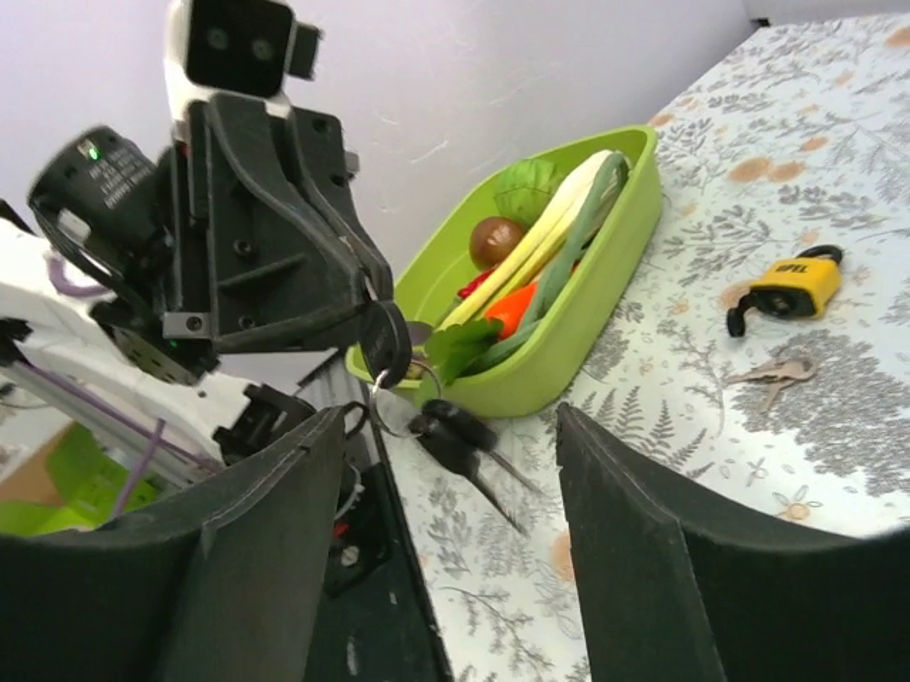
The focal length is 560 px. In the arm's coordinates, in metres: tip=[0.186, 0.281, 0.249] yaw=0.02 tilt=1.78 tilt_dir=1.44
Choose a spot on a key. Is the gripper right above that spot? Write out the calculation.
Key: pixel (459, 458)
Going straight down, the gripper lands at: (450, 419)
Error right in the picture ≈ -0.002 m
Error up in the picture ≈ -0.006 m
Picture right, in the arm's axes = (cos(yaw), sin(yaw)) = (cos(0.02), sin(0.02)) = (1.000, 0.020)
Picture up, in the arm's axes = (-sin(yaw), cos(yaw)) = (-0.020, 1.000)
Move = error right × picture right + error up × picture up = -0.002 × (1.000, 0.020) + (-0.006) × (-0.020, 1.000) = (-0.002, -0.006) m
Target = tip + move = (0.186, 0.281) + (-0.002, -0.006) = (0.184, 0.275) m
Distance to move = √((-0.002)² + (-0.006)²) = 0.006 m
Lined up (within 0.02 m)? 0.006 < 0.02, so yes
